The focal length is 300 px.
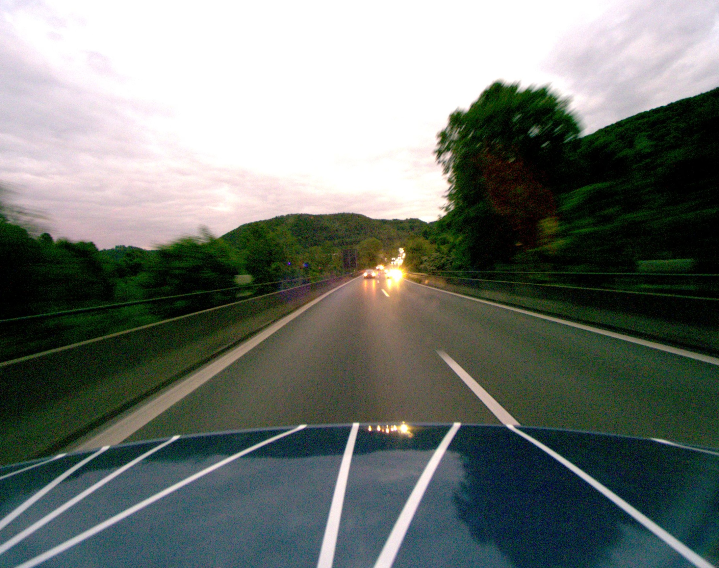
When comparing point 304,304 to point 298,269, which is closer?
point 304,304

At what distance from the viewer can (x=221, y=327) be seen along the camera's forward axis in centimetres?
626

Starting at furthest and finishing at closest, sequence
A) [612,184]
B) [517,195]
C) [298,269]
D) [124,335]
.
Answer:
[298,269] > [517,195] > [124,335] > [612,184]

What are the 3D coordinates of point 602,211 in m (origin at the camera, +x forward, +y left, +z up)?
(12.16, -9.85, 2.95)

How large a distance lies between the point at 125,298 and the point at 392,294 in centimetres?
4203

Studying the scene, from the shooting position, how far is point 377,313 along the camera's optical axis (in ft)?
36.6

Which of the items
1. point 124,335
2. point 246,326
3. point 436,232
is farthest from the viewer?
point 436,232

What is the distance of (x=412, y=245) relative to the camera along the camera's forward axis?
56.6m

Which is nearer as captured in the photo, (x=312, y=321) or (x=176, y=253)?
(x=312, y=321)

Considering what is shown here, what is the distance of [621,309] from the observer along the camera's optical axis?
6.61 metres

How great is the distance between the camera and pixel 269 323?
29.1 feet

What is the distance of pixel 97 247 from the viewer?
32.2 metres

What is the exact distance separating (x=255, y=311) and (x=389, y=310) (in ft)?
17.9

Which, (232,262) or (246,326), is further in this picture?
(232,262)

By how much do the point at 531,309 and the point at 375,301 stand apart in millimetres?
7197

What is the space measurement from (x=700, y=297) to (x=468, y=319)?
7274mm

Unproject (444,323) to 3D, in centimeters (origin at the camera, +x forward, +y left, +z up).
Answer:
(884, -246, -114)

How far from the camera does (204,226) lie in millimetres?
17023

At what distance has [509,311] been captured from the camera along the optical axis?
10.5 meters

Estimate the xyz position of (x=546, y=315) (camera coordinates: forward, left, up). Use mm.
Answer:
(8981, -5535, -935)

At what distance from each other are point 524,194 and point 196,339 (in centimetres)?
2365

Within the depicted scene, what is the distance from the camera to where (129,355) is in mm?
3828

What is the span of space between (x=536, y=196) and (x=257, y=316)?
82.6ft
